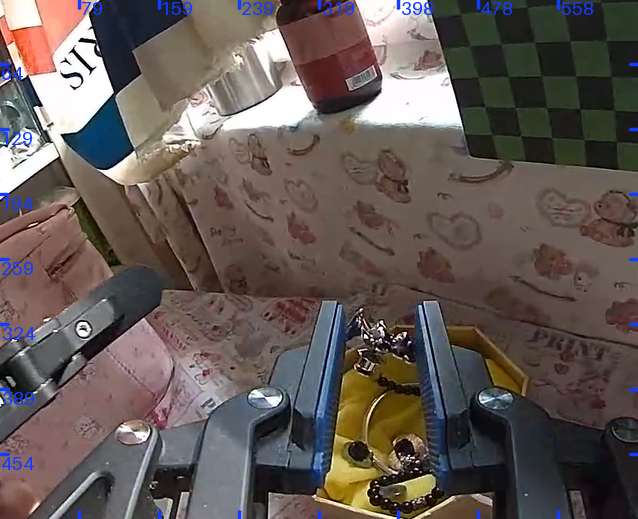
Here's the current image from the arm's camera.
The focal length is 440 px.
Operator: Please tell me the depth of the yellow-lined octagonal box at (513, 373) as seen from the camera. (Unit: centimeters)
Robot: The depth is 20.4 cm.
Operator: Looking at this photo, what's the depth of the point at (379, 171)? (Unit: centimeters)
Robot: I'd say 26.6 cm.
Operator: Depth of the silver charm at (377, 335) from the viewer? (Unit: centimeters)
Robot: Its depth is about 13.1 cm.
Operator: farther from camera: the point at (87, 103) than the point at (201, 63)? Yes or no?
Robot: yes
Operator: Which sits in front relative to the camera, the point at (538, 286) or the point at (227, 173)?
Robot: The point at (538, 286), I think.
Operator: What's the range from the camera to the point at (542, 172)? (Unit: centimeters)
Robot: Close to 18.4 cm.
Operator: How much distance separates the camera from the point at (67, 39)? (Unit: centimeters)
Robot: Approximately 33.6 cm.
